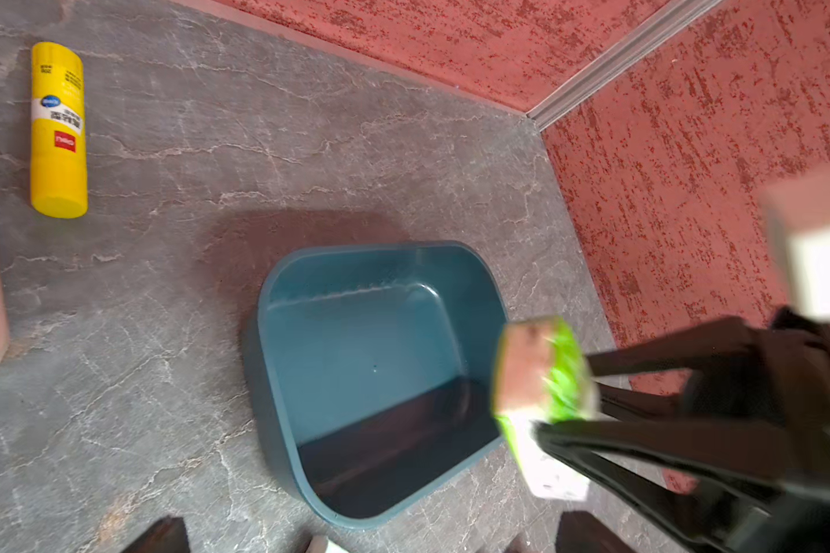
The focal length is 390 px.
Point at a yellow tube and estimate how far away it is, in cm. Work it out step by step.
Position in the image: (59, 174)
Edge pixels: (59, 44), (59, 217)
Apparent span = 217 - 44 = 173 px
Actual span ≈ 9.9 cm
Depth = focal length · actual span / apparent span = 390 · 9.9 / 173 = 22.3 cm
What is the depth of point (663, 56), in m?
0.614
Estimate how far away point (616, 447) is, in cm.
15.1
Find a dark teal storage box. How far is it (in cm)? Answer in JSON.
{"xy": [372, 333], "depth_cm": 34.4}
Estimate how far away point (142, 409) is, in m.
0.230
